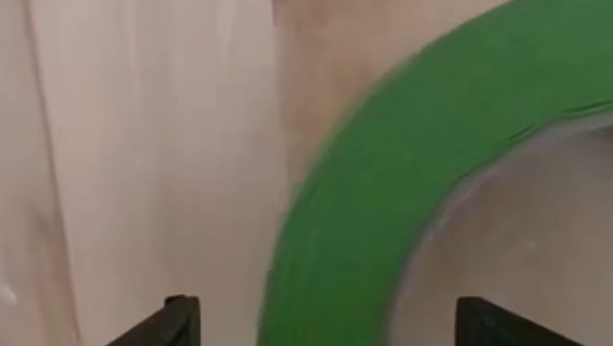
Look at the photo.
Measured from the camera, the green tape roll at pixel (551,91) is 9.2 centimetres away.
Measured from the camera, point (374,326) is 9.7 centimetres away.
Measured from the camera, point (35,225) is 12.0 centimetres away.
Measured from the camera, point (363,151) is 9.5 centimetres away.
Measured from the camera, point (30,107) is 11.8 centimetres away.
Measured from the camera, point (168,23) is 11.7 centimetres away.
